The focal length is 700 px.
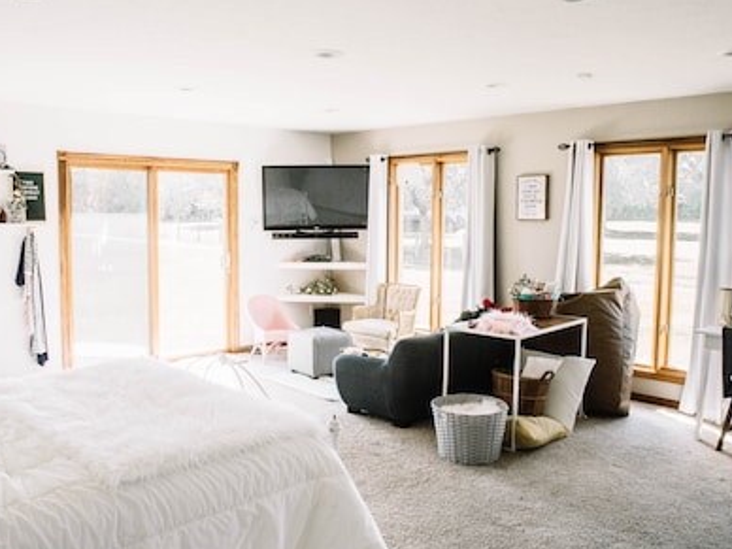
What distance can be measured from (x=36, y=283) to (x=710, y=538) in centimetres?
528

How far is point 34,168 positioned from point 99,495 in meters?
4.77

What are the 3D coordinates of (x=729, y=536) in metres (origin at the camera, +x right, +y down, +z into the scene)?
(1.76, 1.27, 3.48)

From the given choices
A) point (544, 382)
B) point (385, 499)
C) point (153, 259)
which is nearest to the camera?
point (385, 499)

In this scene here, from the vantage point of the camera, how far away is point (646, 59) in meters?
4.18

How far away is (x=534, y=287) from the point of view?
5.59 m

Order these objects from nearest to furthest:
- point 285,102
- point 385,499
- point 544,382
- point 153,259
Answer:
1. point 385,499
2. point 544,382
3. point 285,102
4. point 153,259

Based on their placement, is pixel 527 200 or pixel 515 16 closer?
pixel 515 16

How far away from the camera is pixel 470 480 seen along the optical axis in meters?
4.11

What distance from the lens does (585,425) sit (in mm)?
5226

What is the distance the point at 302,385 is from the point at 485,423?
2268mm

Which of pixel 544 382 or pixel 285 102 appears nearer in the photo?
pixel 544 382

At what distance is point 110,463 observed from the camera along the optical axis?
2081mm

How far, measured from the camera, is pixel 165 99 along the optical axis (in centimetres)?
558

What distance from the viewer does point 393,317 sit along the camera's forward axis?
7.12m

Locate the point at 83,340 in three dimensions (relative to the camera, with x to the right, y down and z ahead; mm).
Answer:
(-2642, 618, 6485)

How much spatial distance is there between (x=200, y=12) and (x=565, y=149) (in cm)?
394

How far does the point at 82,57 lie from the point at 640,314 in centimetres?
458

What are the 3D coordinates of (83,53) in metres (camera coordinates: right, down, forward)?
(-1.60, -1.25, 3.93)

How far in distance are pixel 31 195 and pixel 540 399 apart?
4482mm

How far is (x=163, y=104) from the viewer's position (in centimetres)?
589

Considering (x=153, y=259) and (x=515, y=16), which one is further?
(x=153, y=259)

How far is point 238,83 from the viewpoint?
491cm
